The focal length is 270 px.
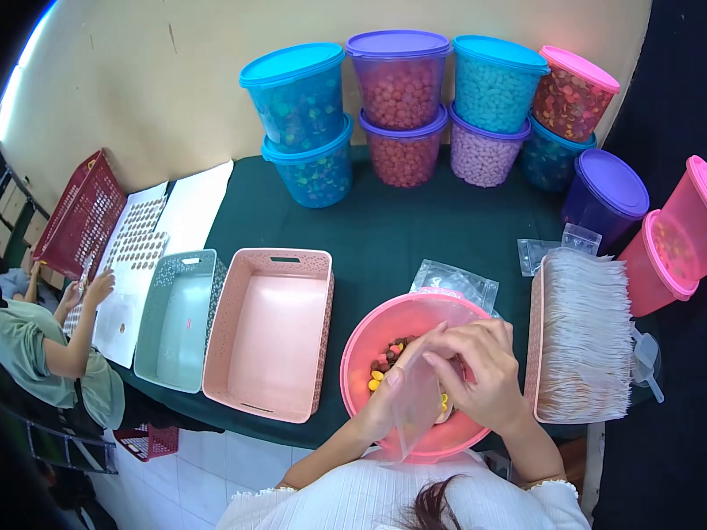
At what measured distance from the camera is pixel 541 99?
0.43 meters

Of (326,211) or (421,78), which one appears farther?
(326,211)

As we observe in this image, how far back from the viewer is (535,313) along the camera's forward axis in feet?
1.41

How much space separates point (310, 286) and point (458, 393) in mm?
409

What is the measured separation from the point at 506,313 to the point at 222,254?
67.5cm

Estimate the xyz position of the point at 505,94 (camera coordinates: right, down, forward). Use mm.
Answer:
(286, -336, 390)

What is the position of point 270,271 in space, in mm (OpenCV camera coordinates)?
(-190, 16, 600)

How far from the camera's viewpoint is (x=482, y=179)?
23.86 inches

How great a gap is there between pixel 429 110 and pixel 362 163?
31.8cm

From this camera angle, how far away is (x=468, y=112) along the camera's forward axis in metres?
0.48

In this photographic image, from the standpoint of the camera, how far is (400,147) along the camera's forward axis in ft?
1.80

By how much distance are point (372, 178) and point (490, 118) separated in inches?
14.27

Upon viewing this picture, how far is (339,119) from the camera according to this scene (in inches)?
19.68

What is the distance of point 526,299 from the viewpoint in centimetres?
47.4

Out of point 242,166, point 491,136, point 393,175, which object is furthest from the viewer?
point 242,166

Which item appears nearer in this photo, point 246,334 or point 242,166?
point 246,334

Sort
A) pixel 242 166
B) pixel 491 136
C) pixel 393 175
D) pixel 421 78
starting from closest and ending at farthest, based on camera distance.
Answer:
1. pixel 421 78
2. pixel 491 136
3. pixel 393 175
4. pixel 242 166

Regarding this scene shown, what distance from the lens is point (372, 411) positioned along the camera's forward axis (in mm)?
199

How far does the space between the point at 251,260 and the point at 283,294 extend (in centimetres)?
11.5

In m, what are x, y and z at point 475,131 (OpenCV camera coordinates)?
(0.261, -0.294, 0.497)

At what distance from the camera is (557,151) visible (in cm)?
47.2

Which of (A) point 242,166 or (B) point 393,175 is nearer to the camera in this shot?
(B) point 393,175

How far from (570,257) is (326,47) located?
621 millimetres
